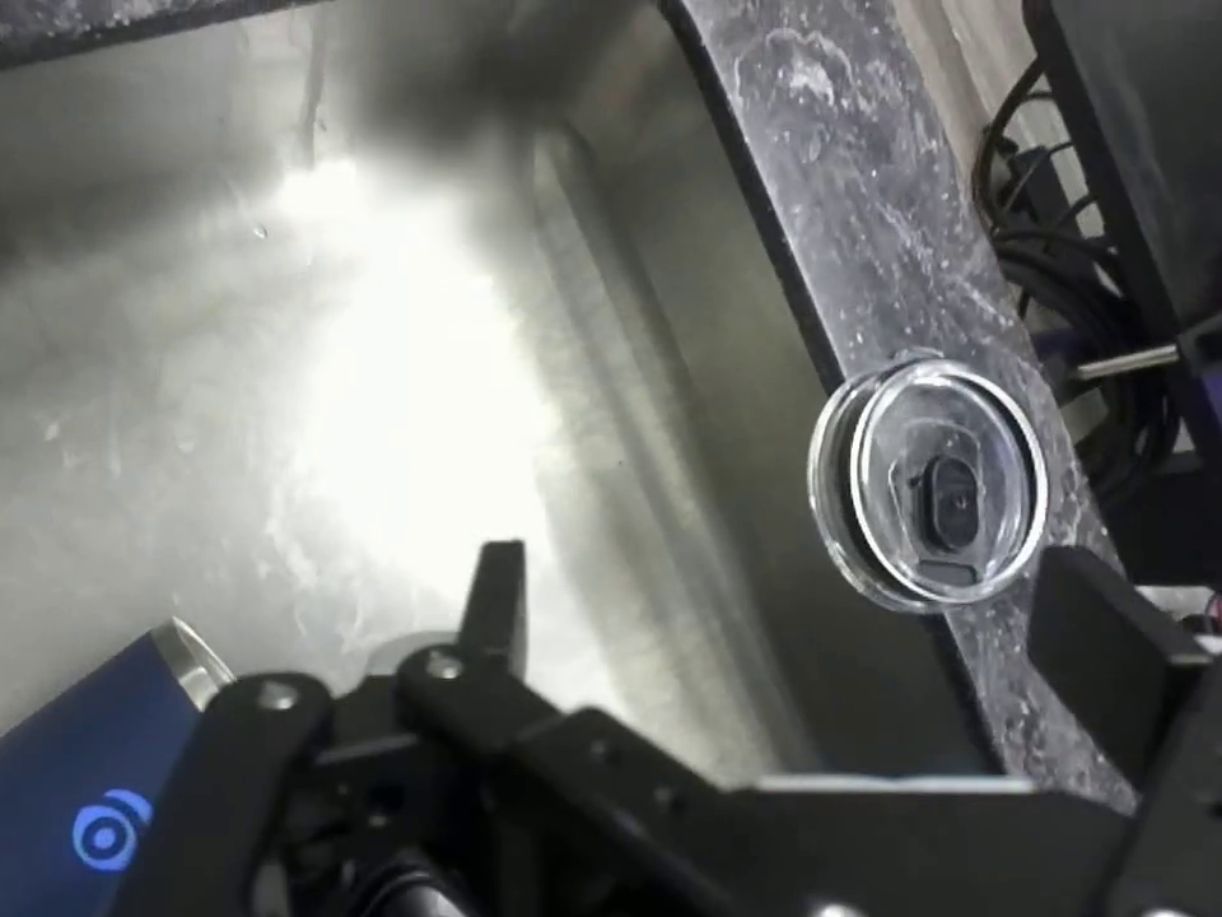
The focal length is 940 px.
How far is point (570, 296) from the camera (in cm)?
41.6
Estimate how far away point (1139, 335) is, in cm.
42.0
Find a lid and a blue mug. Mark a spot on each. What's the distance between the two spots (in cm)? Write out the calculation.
Lid: pixel (926, 454), depth ~ 31.2 cm
Blue mug: pixel (27, 825), depth ~ 27.3 cm
Gap across the image ~ 29.6 cm
Depth gap = 31.2 - 27.3 = 3.9 cm
Distance = sqrt(gap across the image**2 + depth gap**2) = sqrt(29.6**2 + 3.9**2) = 29.9 cm
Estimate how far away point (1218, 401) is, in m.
0.403
